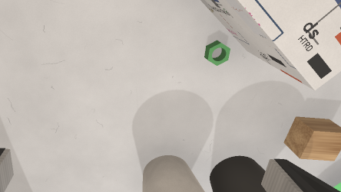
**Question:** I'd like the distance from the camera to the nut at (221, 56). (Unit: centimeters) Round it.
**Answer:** 26 centimeters

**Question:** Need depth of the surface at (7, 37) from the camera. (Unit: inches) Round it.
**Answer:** 8 inches

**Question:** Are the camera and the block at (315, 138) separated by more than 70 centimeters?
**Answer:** No

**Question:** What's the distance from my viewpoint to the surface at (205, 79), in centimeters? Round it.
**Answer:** 27 centimeters

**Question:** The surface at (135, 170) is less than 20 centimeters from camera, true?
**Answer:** No

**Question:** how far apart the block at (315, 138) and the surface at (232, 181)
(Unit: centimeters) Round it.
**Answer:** 9 centimeters

